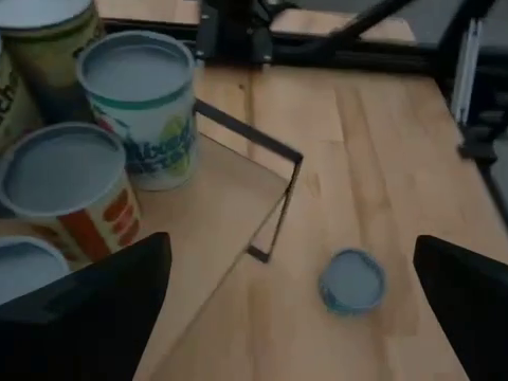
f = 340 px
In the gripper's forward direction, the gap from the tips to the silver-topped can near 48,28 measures 11 cm.
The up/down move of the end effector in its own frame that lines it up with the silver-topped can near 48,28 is 8 cm up.
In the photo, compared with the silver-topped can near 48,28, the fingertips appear lower.
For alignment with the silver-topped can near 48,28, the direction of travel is left.
